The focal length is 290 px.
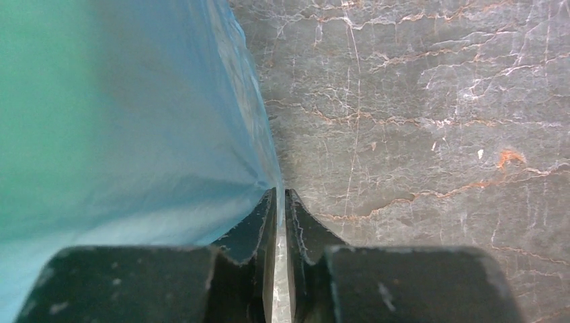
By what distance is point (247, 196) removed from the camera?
173mm

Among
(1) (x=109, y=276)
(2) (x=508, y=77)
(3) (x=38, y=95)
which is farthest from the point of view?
(2) (x=508, y=77)

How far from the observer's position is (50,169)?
0.522 feet

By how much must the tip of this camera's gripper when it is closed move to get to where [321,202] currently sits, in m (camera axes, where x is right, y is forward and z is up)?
(0.025, 0.030, -0.008)

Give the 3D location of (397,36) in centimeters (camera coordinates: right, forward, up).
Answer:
(6.6, 16.6, 7.2)

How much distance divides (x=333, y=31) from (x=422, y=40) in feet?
0.175

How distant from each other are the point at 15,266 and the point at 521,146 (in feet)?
1.041

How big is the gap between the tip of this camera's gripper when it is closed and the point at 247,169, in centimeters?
3.1

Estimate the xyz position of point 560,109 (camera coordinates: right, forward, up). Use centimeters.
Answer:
(17.9, 18.6, 3.4)

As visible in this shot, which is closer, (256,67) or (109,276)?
(109,276)

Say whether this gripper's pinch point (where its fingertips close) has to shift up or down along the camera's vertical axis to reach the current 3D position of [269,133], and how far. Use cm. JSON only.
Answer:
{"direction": "up", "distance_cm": 3.3}

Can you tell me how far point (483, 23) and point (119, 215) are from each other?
24.2cm

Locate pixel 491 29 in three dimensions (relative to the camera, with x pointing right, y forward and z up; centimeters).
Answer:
(12.4, 17.1, 7.9)

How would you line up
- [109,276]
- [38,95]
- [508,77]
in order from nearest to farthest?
[109,276] < [38,95] < [508,77]

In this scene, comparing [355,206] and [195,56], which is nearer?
[195,56]

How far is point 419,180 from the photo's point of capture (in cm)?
18.4

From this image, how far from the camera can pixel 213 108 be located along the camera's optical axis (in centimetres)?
16.2

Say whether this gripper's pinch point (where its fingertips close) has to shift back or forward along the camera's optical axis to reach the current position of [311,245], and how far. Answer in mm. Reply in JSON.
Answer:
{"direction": "back", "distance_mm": 73}

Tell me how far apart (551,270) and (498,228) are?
5.8cm

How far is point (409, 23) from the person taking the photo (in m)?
0.165

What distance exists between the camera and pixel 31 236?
16.4 centimetres

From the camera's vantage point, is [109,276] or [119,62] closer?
[109,276]

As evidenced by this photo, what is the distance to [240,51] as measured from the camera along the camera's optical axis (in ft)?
0.516

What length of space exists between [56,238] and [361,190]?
0.601 feet

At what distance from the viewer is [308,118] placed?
0.169 m

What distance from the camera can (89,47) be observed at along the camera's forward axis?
150 millimetres

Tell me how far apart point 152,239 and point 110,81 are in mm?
92
